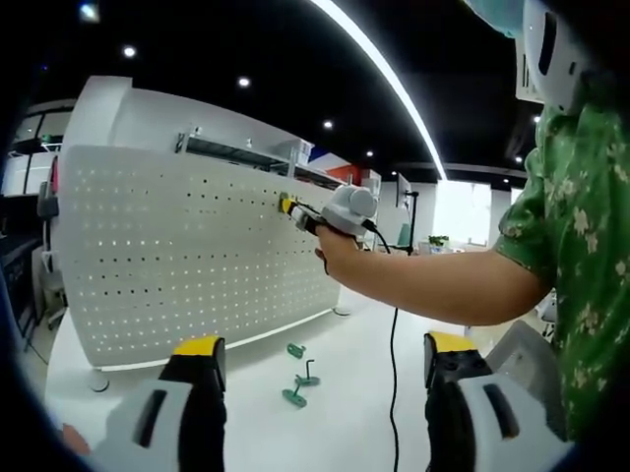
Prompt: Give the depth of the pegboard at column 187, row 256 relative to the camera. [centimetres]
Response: 29.5 cm

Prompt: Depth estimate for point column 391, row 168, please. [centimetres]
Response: 513.5 cm

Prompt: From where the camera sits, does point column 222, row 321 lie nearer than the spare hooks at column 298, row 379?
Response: No

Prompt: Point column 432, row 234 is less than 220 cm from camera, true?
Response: No

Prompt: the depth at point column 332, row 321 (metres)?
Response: 0.582 m

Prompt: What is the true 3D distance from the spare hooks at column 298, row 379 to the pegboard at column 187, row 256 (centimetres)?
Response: 28.7 cm

